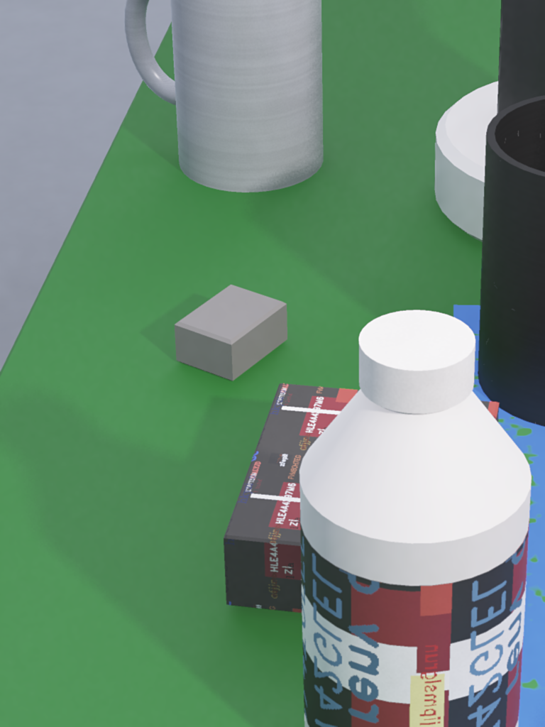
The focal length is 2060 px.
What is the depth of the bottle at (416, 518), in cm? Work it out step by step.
True size ≈ 6.1 cm
Opposite edges: (300, 518), (529, 518)
Size in pixels = 529 - 300 = 229 px
Distance from the camera = focal length · true size / size in pixels = 2060 · 6.1 / 229 = 54.9 cm
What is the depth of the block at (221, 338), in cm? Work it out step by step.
True size ≈ 4.2 cm
Opposite edges: (187, 364), (274, 299)
Size in pixels = √((274 - 187)² + (364 - 299)²) = 109 px
Distance from the camera = focal length · true size / size in pixels = 2060 · 4.2 / 109 = 79.4 cm
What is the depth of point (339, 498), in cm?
53.7
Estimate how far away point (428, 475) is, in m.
0.529
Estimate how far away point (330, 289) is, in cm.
83.7
